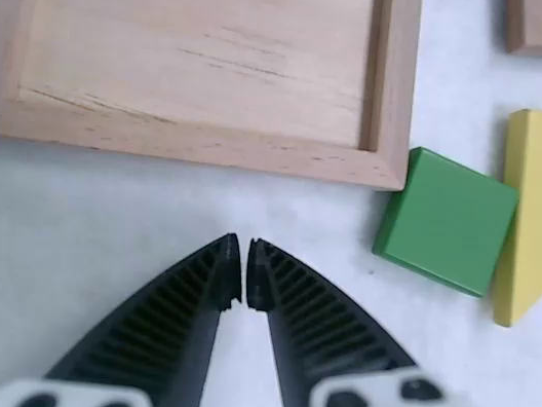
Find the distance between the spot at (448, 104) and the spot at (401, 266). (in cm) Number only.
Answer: 5.4
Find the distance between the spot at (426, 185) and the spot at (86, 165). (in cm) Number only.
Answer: 9.8
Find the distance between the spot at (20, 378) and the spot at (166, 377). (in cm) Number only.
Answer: 6.7
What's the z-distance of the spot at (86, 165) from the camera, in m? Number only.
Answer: 0.127
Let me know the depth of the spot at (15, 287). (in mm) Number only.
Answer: 126
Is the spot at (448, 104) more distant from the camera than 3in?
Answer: Yes.
